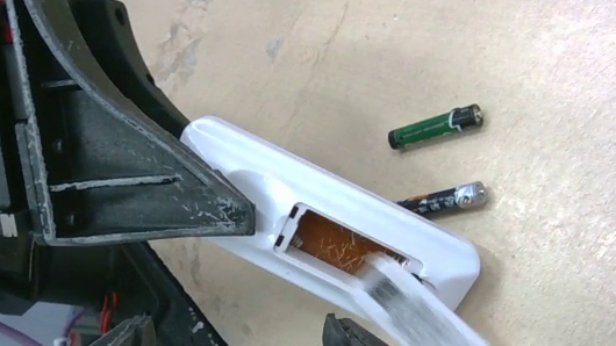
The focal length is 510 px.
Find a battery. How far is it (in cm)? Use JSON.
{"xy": [463, 117], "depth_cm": 21.6}
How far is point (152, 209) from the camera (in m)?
0.202
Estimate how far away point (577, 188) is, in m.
0.186
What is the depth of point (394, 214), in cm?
19.6
